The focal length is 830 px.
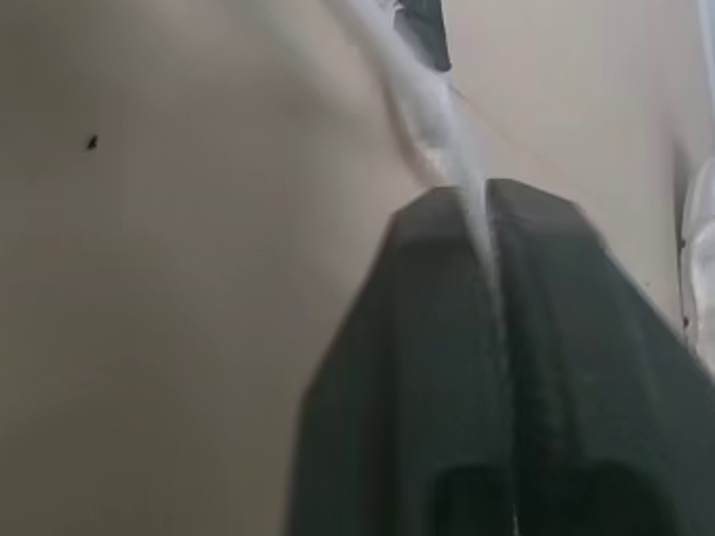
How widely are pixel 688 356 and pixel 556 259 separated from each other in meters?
0.014

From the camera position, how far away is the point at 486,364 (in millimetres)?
64

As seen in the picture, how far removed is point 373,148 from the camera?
0.511 ft

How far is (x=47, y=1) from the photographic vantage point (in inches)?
3.85

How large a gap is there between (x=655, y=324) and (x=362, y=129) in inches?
3.73

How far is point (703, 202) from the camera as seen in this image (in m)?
0.426

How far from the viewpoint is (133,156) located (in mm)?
106

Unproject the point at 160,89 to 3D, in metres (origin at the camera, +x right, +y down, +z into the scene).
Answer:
(-0.026, -0.024, 0.111)

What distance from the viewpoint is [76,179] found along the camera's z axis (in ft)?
0.323

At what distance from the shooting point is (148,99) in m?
0.109

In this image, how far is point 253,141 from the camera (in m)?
0.125

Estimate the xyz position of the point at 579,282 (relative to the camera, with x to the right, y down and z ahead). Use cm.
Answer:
(1.9, 0.1, 6.9)

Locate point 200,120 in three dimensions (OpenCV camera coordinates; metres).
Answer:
(-0.022, -0.021, 0.116)

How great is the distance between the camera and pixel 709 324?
0.404 meters
